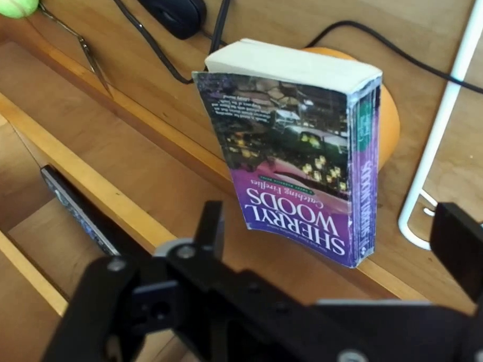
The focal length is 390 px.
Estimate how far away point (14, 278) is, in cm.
44.6
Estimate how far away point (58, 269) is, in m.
0.453
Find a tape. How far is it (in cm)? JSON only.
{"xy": [389, 124], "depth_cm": 27.6}
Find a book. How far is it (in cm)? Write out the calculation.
Location: (293, 156)
Edges: (221, 149), (378, 158)
Span in the image = √((378 - 221)² + (158 - 149)²) = 157 px
Actual span ≈ 11.3 cm
Distance = focal length · actual span / span in the image = 390 · 11.3 / 157 = 28.1 cm
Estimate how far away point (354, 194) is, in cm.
24.8
